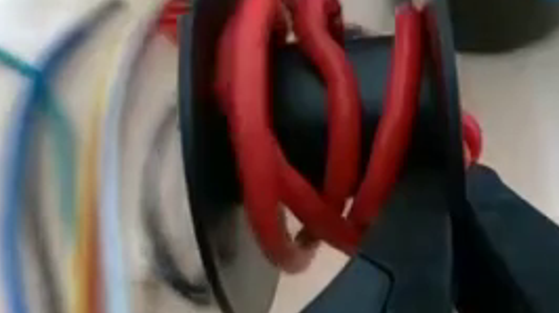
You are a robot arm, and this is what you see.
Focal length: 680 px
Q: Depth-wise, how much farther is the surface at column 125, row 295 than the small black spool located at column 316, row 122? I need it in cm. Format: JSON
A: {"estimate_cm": 19.3}
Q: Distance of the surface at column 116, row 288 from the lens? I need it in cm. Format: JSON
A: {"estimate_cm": 30.1}
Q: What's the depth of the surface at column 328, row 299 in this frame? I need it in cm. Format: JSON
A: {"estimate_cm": 6.6}
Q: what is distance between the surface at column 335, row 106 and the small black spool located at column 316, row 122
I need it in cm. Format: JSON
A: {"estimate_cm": 0.4}
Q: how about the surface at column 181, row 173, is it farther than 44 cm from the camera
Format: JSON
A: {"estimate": false}
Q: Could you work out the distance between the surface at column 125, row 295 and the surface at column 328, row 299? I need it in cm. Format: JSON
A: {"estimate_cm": 24.8}
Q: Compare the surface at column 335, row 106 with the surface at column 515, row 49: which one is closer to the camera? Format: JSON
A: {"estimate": "surface at column 335, row 106"}
